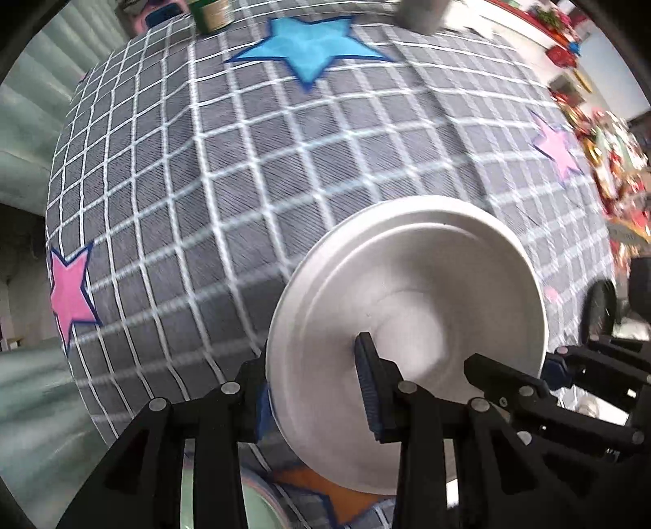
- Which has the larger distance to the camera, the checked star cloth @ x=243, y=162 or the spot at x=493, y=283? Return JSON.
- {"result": "checked star cloth @ x=243, y=162"}
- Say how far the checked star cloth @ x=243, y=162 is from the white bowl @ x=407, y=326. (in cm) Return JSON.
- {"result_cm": 16}
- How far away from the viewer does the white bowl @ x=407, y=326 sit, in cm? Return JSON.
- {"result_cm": 13}
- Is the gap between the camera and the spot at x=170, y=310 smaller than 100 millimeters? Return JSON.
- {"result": false}
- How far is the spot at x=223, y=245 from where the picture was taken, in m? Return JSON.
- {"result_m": 0.17}
